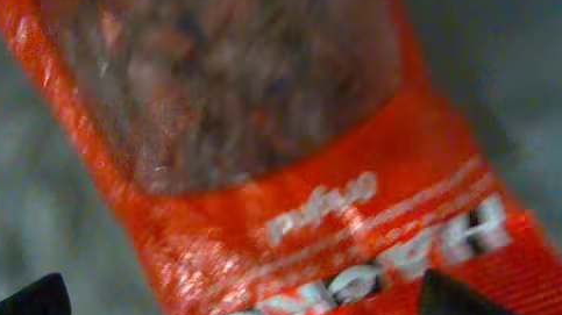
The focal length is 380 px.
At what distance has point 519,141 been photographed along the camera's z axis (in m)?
0.160

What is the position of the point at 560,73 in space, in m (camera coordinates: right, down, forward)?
(0.108, -0.033, 0.156)

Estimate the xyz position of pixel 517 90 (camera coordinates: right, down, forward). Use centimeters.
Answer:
(9.3, -2.7, 15.7)

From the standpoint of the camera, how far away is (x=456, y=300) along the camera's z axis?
0.084m

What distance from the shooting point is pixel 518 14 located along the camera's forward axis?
0.153 meters

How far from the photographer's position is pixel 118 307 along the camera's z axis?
0.179m

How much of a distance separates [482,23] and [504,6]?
10mm

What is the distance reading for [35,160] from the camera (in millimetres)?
169

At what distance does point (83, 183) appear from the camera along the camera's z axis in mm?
170

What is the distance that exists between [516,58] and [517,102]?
0.057 feet

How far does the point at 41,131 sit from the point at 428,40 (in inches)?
6.85

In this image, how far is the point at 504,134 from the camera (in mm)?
160

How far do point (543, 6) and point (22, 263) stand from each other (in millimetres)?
254

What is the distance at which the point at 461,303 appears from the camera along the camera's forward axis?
8.2 cm

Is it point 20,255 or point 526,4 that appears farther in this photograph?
point 20,255

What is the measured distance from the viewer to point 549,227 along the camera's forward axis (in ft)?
0.541

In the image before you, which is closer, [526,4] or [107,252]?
[526,4]

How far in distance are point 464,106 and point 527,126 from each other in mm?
26

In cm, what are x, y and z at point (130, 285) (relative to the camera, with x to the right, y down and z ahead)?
(-7.3, 6.2, 17.7)
